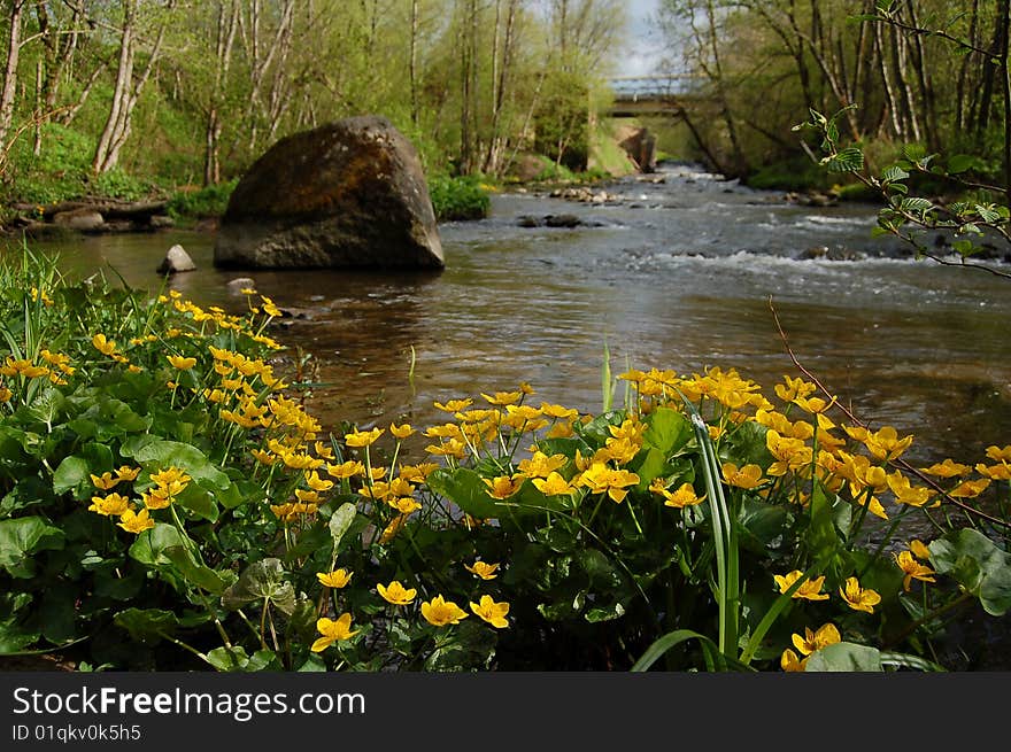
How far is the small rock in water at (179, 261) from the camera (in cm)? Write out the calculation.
Edge pixels: (157, 267), (196, 267)
True size ~ 33.8 cm
Size in pixels = 196 - 157 = 39 px
Focal length ~ 850 px
Depth = focal length * true size / size in pixels = 850 * 33.8 / 39 = 736.7 cm
